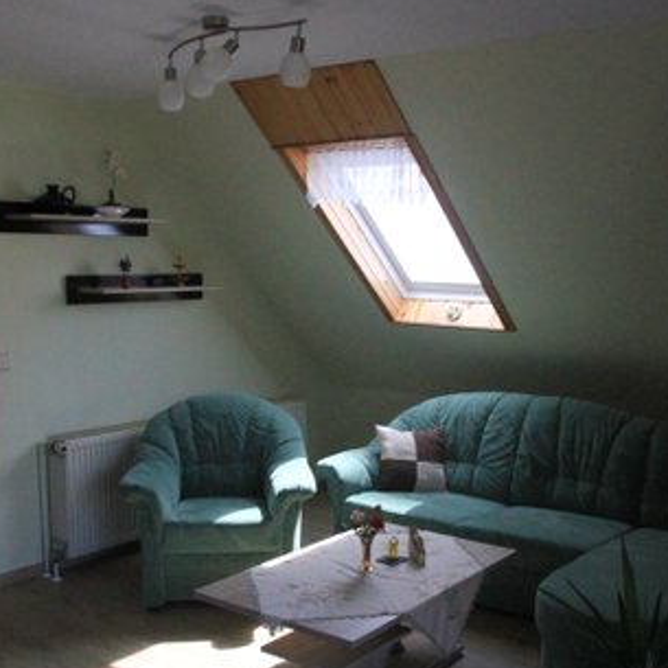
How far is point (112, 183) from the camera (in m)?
4.56
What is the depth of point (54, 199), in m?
4.21
